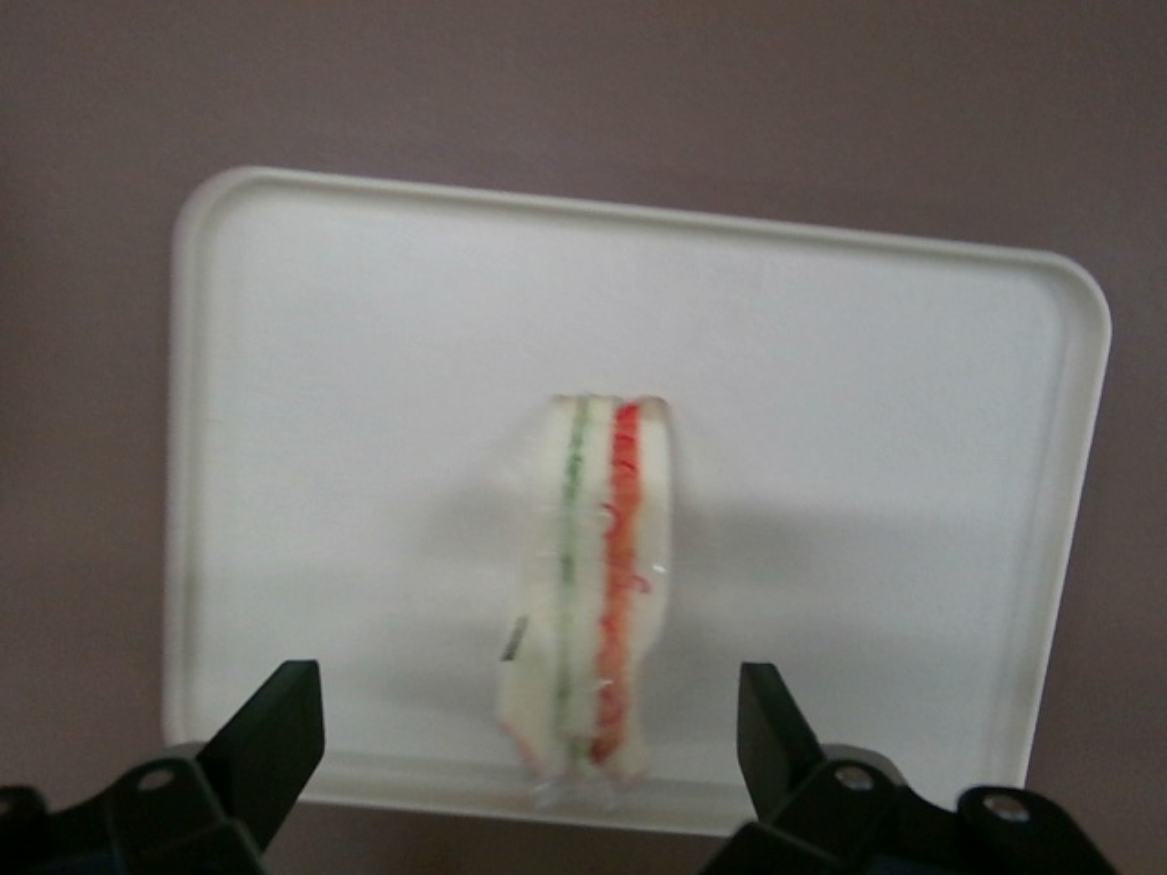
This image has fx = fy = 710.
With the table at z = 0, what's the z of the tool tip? 0.145 metres
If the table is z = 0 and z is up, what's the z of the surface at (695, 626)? 0.000 metres
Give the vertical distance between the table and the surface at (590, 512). 0.024 metres
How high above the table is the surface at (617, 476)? 0.019 metres
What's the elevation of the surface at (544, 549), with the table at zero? 0.025 metres
